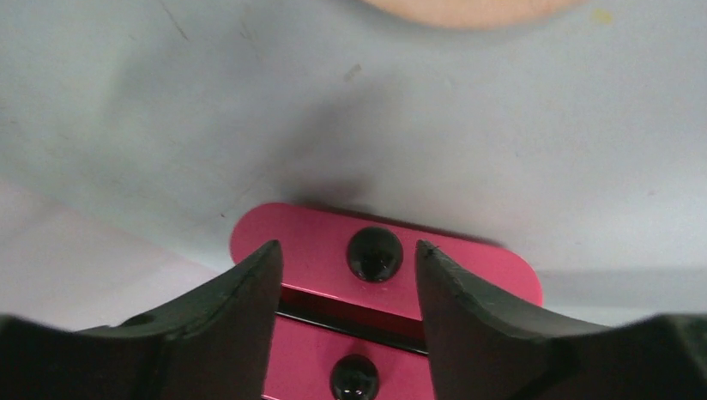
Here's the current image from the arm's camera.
lens-to-pixel column 492, row 87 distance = 12.2 centimeters
pixel column 131, row 172 camera depth = 27.9 centimeters
lens-to-pixel column 203, row 293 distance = 8.9 centimeters
